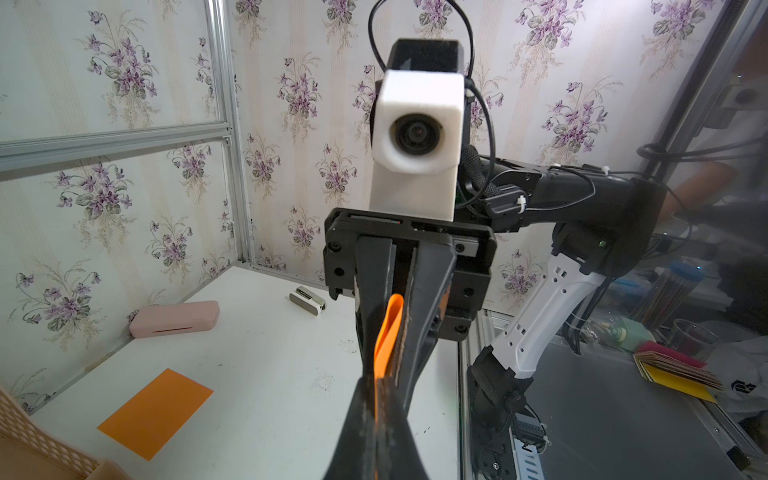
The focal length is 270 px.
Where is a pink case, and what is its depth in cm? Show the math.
Location: (175, 319)
Opposite edges: (172, 304), (176, 334)
Apparent size = √((176 - 172)² + (334 - 304)²) = 30 px
Real size ≈ 7.0 cm
Distance from the camera = focal length · real size / apparent size = 270 · 7.0 / 30 = 63.0 cm
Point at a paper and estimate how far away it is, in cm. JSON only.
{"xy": [391, 328], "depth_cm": 10.1}
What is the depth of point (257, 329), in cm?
65.4
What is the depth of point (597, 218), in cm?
32.4
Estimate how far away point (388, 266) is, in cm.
13.2
